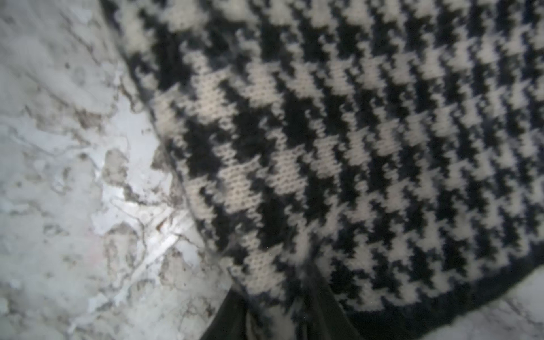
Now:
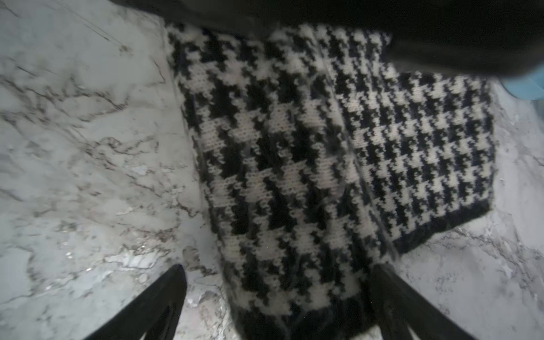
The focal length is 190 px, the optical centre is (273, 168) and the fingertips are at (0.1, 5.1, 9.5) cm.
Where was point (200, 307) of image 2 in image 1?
[107, 240]
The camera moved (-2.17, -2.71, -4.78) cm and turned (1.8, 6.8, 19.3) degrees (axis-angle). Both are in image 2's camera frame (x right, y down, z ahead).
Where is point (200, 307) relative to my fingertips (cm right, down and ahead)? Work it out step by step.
In image 1: (107, 240)
Lens distortion: small
Corrected for the turn = (107, 240) rotated by (-1.8, -6.8, -19.3) degrees = (100, 318)
Shift in x = 100 - 200 = -100 px
Pixels from centre = 100 - 273 = -173 px
Depth = (focal length × move right - pixels from centre × move ahead) / shift = (190 × (-2.17) - (-173) × (-4.78)) / (-100) = (-412.3 - 826.94) / (-100) = -1239.24 / (-100) = 12.4 cm
Right of the camera ≈ -4.8 cm
Down from the camera ≈ 8.5 cm
Offset = (right, down, depth) - fingertips = (-4.8, 8.5, 12.4) - (0.1, 5.1, 9.5) = (-4.9, 3.4, 2.9) cm
Between the fingers? no
